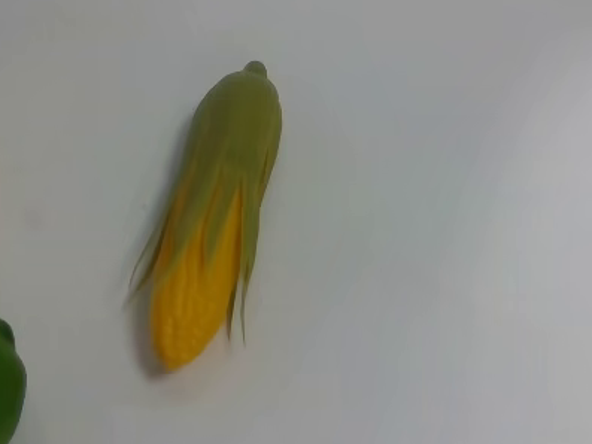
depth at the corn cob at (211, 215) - 17 inches
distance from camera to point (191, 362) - 17 inches
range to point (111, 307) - 17 inches
